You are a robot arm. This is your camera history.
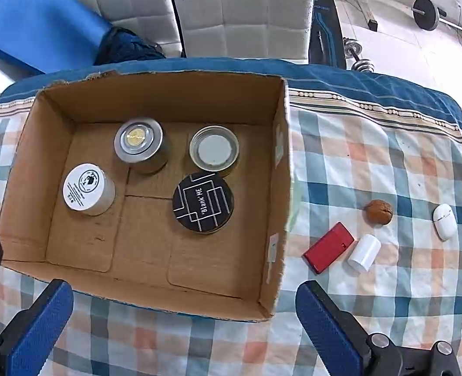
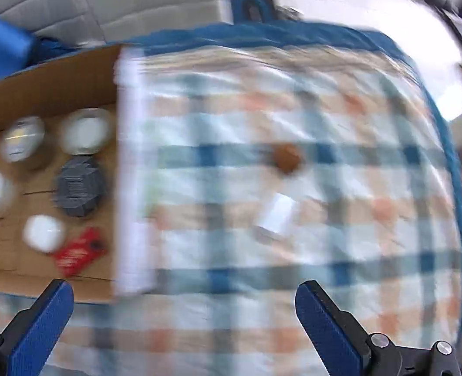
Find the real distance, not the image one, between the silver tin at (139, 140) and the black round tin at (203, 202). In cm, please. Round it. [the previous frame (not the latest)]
about 11 centimetres
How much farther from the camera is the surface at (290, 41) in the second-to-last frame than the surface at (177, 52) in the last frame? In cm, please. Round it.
38 centimetres
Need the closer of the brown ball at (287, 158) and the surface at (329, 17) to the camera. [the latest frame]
the brown ball at (287, 158)
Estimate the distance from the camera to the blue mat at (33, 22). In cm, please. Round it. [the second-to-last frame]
about 49 centimetres
